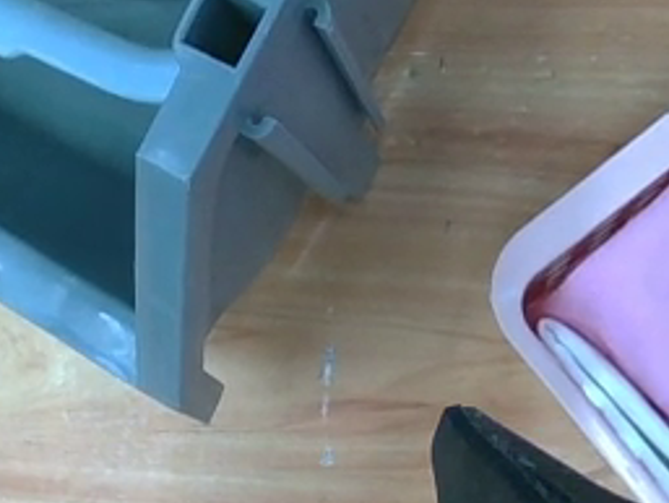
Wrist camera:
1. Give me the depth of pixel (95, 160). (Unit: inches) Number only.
13.9
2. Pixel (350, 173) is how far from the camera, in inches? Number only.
11.9
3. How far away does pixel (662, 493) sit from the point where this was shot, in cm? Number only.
25.8
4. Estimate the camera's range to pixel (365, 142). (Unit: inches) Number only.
12.0
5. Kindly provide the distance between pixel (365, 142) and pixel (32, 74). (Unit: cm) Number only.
14.1
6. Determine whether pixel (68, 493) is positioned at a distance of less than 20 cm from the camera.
no
